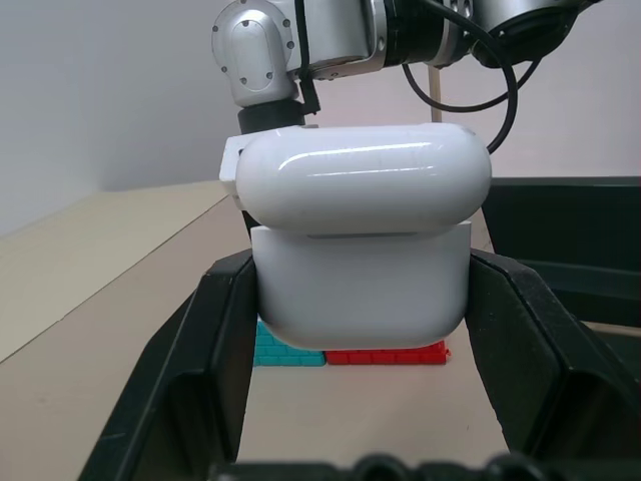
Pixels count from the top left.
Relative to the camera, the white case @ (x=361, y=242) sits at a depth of 0.084 meters.
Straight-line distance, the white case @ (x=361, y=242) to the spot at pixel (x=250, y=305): 0.029 meters.
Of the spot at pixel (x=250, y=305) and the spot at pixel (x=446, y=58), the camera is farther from the spot at pixel (x=446, y=58).
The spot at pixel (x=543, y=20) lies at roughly 0.246 meters from the camera.
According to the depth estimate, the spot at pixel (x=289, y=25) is 0.247 meters from the camera.
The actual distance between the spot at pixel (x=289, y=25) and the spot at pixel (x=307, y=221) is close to 0.219 meters.
